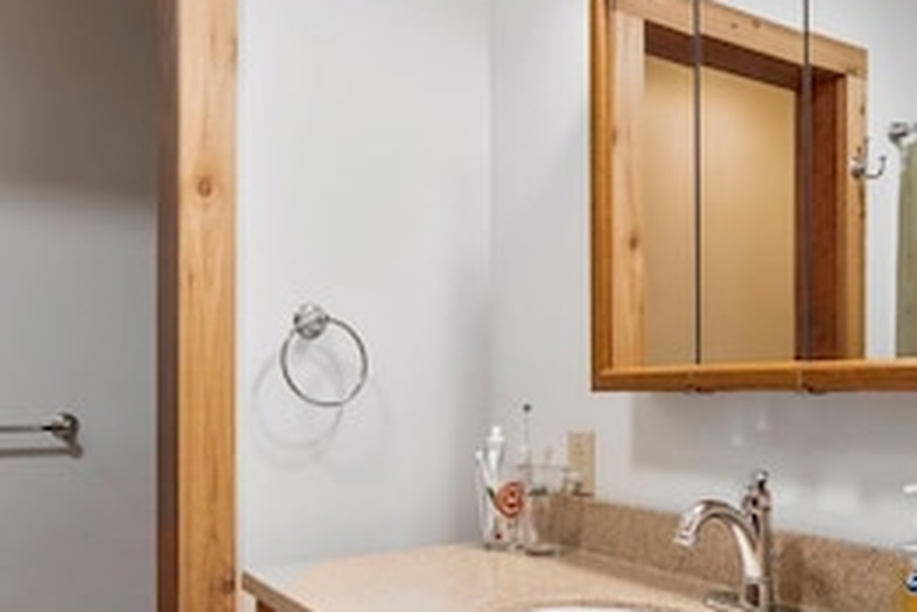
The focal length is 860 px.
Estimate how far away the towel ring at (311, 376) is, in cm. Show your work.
Edges: (322, 307), (322, 410)
Physical size ≈ 18.6 cm
Size in pixels = 410 − 307 = 103 px
Depth = focal length × physical size / size in pixels = 860 × 18.6 / 103 = 155.3 cm
